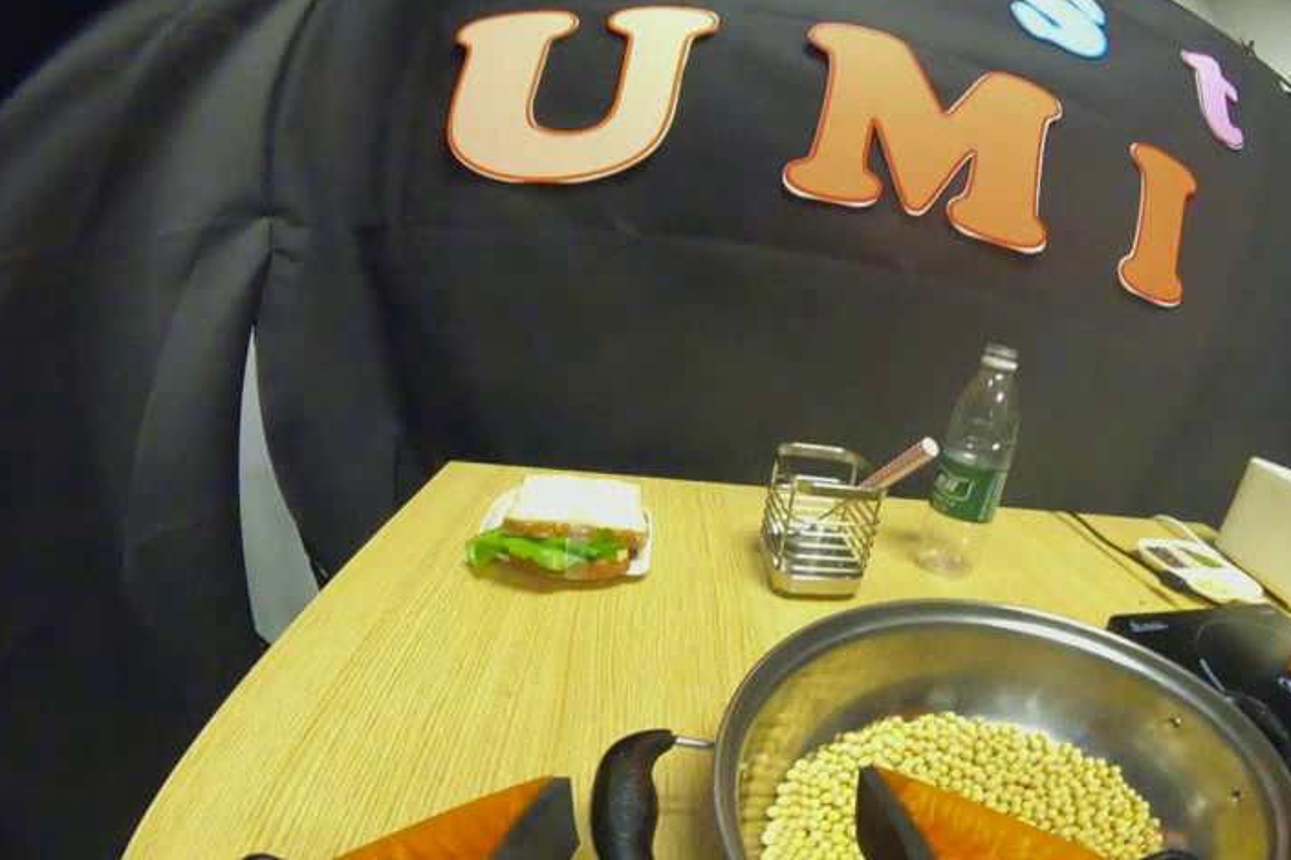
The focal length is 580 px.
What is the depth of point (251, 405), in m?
0.558
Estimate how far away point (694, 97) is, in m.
0.511
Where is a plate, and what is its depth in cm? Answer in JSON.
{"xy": [636, 569], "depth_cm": 40.9}
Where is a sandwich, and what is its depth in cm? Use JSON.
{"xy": [572, 533], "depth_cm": 38.5}
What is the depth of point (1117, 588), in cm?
47.1
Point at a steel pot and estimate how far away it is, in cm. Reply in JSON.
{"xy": [1011, 665], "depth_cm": 27.7}
